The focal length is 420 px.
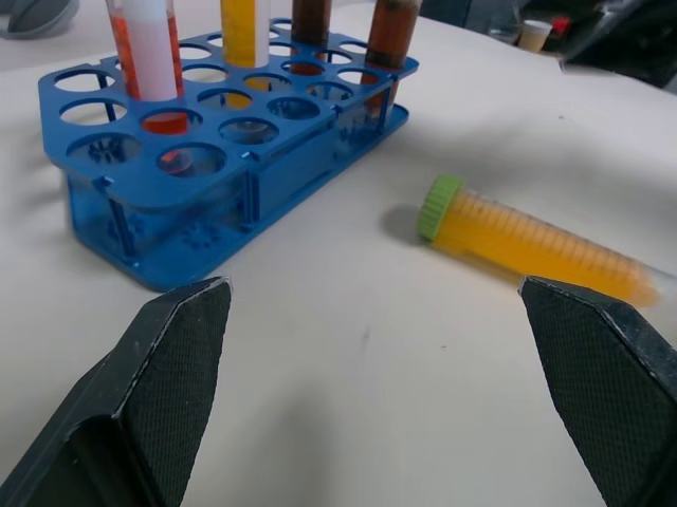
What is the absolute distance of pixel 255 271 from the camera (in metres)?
0.190

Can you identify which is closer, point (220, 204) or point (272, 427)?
point (272, 427)

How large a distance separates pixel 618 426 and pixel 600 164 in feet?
1.013

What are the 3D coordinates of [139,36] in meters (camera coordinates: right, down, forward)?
(-0.088, -0.097, 0.184)

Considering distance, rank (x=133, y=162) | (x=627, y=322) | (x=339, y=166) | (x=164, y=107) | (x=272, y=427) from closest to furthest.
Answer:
(x=627, y=322) → (x=272, y=427) → (x=133, y=162) → (x=164, y=107) → (x=339, y=166)

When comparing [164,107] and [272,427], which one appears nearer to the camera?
[272,427]

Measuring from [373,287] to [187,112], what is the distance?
0.124m

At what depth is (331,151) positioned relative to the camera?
0.781 feet

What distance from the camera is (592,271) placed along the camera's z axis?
187mm

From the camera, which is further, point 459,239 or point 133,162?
point 459,239

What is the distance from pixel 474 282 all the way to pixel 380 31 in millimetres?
175

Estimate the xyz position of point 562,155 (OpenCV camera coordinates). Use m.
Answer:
(0.172, -0.076, 0.319)

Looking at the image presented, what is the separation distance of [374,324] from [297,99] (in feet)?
0.431

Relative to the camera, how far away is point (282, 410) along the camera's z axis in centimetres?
14.1

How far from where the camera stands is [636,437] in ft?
0.206

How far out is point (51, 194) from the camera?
21.0 cm

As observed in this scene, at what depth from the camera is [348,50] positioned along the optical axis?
32.9 centimetres

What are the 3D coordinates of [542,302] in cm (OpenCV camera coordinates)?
(4.4, 1.0, 9.1)

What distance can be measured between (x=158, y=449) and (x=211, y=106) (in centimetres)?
19.2

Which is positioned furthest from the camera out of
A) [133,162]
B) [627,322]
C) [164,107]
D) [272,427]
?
[164,107]

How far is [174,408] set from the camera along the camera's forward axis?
6.9 cm

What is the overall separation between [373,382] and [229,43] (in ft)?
0.682

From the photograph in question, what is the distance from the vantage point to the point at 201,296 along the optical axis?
0.272 ft
